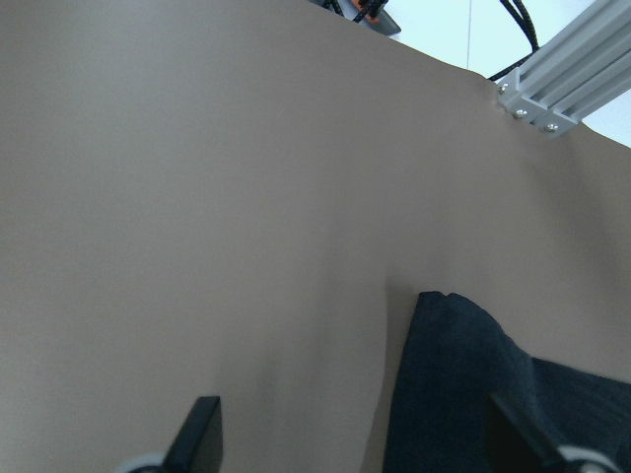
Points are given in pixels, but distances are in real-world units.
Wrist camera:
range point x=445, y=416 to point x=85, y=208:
9.1 inches
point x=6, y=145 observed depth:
9.3 inches
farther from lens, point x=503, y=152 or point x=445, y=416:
point x=503, y=152
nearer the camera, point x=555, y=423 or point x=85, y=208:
point x=85, y=208
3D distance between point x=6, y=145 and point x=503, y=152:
13.2 inches
